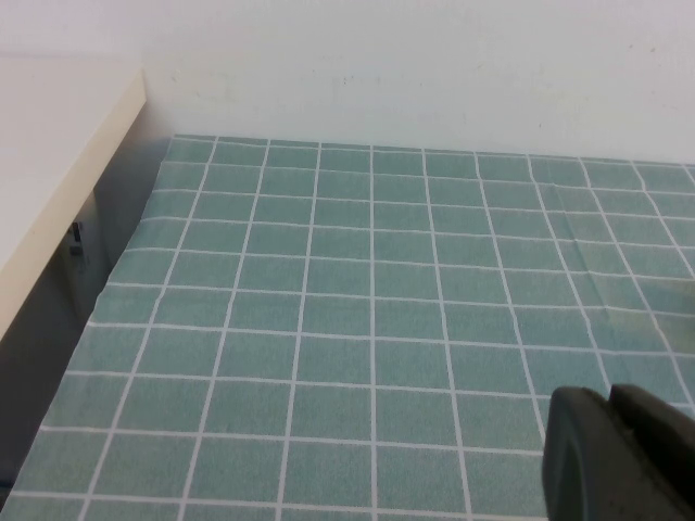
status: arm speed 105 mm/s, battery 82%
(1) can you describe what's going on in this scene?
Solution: a green surface with a grid of white lines fills most of the view, with a plain white wall behind it. a pale, flat-topped ledge or board runs along the left side, and dark gripper fingers poke in at the bottom right. the middle of the surface is empty.
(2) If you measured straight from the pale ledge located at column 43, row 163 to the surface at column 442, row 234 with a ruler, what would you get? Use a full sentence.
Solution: The vector from the pale ledge located at column 43, row 163 to the surface at column 442, row 234 has a length of 289 millimeters.
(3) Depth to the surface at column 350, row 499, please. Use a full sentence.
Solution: The camera is separated from the surface at column 350, row 499 by 332 millimeters.
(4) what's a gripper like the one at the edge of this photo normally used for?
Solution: it's normally used for grabbing and holding things so they can be picked up or moved.
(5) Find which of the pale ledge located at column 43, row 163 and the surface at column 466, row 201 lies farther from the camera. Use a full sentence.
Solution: Depth comparison of the pale ledge located at column 43, row 163 and the surface at column 466, row 201: the farther is the surface at column 466, row 201.
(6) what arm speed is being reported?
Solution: the arm speed is reported as 105 mm/s.
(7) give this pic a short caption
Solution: empty green grid surface by a white wall
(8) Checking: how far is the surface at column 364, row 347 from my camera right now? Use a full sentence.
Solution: The camera is separated from the surface at column 364, row 347 by 413 millimeters.
